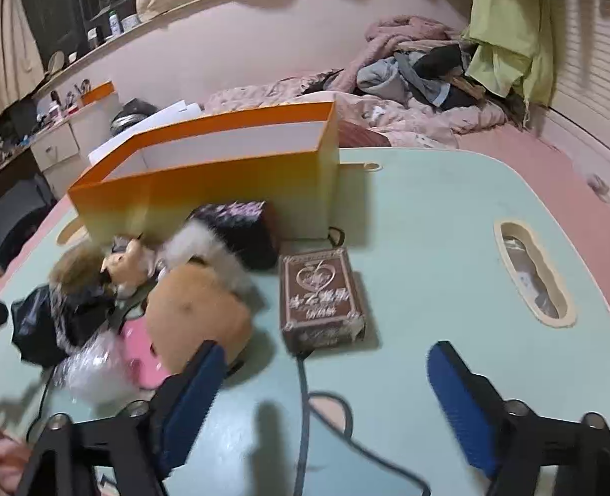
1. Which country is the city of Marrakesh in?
Marrakesh is in Morocco.
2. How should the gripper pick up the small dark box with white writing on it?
Grip its opposite sides gently, without crushing it.
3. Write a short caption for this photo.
Robot gripper over a cluttered table in a bedroom
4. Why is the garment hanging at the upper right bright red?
It isn't red; it's yellow-green.
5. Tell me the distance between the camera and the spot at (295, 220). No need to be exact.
Its depth is about 20 cm.
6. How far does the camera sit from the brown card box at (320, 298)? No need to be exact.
I'd say 14 cm.
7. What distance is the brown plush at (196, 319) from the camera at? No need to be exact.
Roughly 13 cm.
